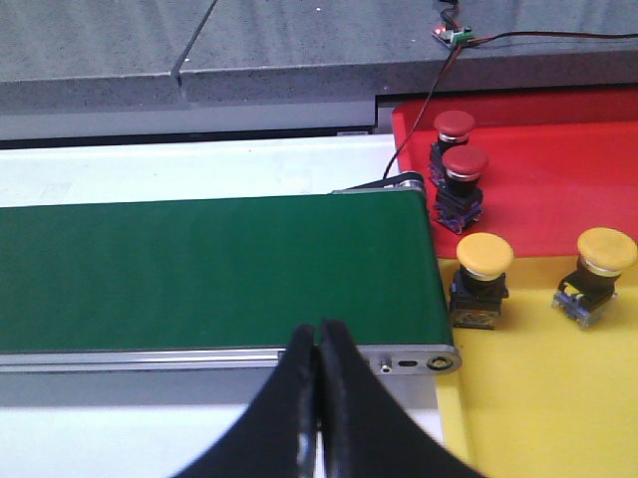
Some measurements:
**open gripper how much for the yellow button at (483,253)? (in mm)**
~37 millimeters

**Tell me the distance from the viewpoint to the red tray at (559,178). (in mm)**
~502 millimeters

